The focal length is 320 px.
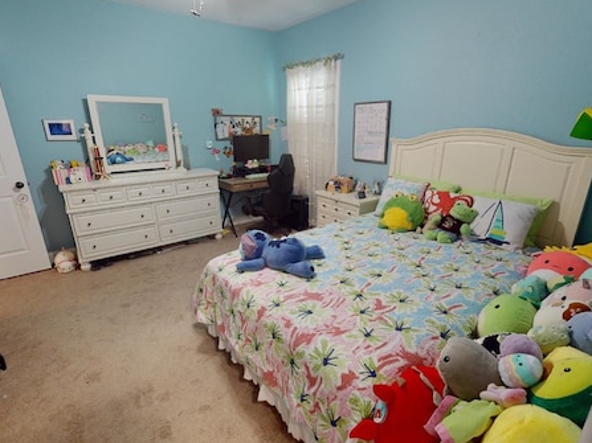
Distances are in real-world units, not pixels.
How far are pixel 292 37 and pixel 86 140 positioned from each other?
8.81ft

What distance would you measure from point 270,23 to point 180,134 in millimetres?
1752

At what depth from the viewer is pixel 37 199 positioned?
3.31 metres

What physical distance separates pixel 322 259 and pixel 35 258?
300 centimetres

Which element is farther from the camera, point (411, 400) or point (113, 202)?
point (113, 202)

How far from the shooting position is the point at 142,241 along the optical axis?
356 centimetres

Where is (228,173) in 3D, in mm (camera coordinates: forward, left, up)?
(4372, 908, 644)

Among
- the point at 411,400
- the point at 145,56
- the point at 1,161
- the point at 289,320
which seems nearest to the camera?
the point at 411,400

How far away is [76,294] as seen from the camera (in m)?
2.84

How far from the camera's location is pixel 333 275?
1841 mm

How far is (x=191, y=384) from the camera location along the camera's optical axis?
1.87 metres

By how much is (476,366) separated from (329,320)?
2.01 ft

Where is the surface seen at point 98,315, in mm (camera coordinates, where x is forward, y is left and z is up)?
(2533, 1535, -735)

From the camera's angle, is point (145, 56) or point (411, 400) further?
point (145, 56)

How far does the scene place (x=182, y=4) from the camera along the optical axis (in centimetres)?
336

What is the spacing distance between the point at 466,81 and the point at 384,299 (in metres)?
2.06

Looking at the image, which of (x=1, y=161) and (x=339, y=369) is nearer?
(x=339, y=369)

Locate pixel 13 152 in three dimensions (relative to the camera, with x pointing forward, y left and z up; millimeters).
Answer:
(2977, 2556, 624)

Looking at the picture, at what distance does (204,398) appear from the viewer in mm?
1774

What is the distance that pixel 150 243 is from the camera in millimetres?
3613

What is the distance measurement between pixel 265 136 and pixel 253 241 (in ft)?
8.83

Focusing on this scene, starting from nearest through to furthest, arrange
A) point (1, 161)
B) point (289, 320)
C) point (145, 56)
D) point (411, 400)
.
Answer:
point (411, 400) → point (289, 320) → point (1, 161) → point (145, 56)

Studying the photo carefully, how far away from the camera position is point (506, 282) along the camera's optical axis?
175cm
